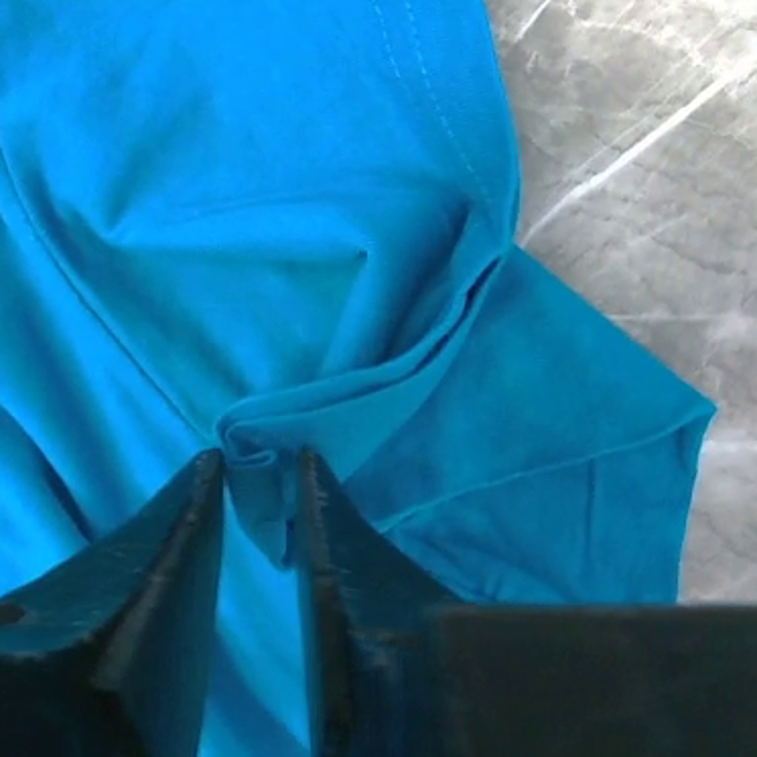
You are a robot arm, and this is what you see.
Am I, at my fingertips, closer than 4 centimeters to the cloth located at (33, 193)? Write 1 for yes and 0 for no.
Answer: 0
